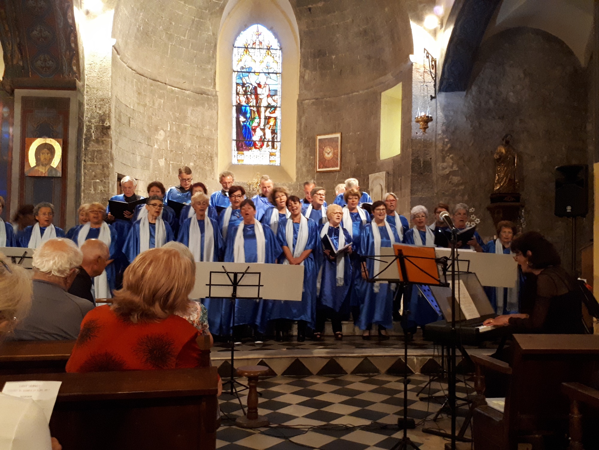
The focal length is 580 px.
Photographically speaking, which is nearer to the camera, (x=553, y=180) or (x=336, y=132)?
(x=553, y=180)

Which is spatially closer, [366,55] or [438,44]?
[438,44]

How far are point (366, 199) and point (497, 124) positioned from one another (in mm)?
3833

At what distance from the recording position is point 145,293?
2240mm

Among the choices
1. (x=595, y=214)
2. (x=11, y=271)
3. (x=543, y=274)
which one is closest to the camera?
(x=11, y=271)

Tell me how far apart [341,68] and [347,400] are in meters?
10.2

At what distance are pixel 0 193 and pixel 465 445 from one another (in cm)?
961

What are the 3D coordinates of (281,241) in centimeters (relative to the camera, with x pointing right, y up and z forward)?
(-22, -20, 720)

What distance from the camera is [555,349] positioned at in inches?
110

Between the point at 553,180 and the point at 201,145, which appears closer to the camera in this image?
the point at 553,180

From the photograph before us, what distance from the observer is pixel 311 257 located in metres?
7.29

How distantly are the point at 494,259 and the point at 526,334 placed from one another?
8.56 feet

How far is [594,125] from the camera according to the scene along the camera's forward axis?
5.95m

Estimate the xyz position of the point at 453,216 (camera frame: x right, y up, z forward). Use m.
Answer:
(2.15, 0.12, 8.05)

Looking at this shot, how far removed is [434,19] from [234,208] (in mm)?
6464

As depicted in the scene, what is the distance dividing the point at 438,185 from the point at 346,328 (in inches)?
186

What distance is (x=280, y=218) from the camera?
7422mm

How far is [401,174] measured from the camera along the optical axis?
11.9 meters

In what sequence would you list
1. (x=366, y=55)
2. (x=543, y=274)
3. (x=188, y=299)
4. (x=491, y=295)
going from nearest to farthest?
1. (x=188, y=299)
2. (x=543, y=274)
3. (x=491, y=295)
4. (x=366, y=55)

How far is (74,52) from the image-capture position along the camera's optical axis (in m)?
10.4

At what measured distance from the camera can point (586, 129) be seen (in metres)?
11.4

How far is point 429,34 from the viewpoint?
11438 millimetres

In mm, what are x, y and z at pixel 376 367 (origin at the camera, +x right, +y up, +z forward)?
(815, -1496, 6094)
